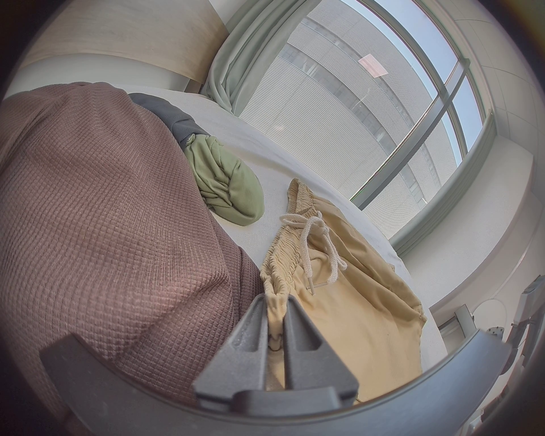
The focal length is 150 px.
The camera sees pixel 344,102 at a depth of 88 cm.
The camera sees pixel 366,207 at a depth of 129 cm.
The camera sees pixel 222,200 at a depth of 15 cm.
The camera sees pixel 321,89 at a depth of 84 cm.
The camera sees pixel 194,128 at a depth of 15 cm.
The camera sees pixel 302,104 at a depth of 91 cm.
